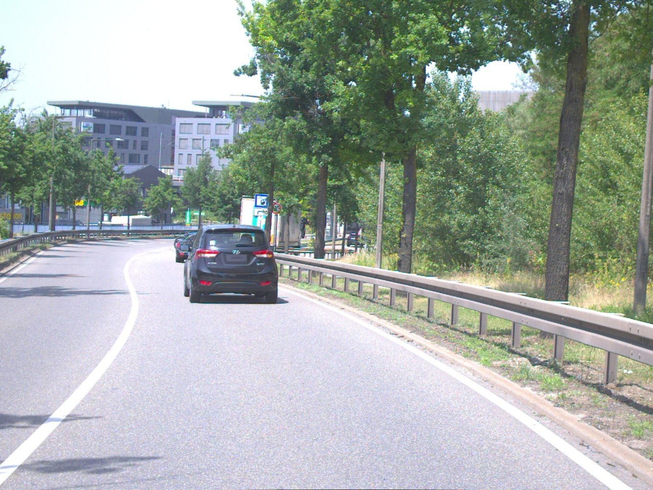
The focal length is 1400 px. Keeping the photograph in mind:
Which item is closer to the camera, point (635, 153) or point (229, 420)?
point (229, 420)

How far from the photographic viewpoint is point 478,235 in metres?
46.0

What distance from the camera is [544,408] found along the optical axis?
11.4 m

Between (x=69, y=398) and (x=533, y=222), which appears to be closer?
(x=69, y=398)

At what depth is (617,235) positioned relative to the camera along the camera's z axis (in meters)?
39.9

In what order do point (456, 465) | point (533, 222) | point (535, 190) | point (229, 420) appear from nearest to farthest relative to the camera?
point (456, 465) < point (229, 420) < point (533, 222) < point (535, 190)

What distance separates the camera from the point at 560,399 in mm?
11882

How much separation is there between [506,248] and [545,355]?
91.1ft

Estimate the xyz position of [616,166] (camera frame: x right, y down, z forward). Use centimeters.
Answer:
(822, -219, 3946)

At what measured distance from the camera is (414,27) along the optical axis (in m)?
27.5

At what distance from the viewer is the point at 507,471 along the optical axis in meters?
8.81

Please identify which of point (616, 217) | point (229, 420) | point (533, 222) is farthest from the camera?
point (533, 222)

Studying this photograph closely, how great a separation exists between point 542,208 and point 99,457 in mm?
36475

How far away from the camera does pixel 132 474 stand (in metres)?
8.63

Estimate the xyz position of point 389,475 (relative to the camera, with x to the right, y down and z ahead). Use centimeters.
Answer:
(39, 142, 868)

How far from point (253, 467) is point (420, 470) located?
1059mm

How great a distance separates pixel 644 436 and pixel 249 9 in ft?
108

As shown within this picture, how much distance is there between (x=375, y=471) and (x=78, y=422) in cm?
317

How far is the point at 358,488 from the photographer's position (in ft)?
26.7

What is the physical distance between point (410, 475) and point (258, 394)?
4.03 metres

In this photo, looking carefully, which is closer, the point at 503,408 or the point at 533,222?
the point at 503,408

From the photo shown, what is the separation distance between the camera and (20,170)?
210 ft

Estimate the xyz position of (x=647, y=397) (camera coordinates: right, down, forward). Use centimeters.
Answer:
(279, 132, 1211)
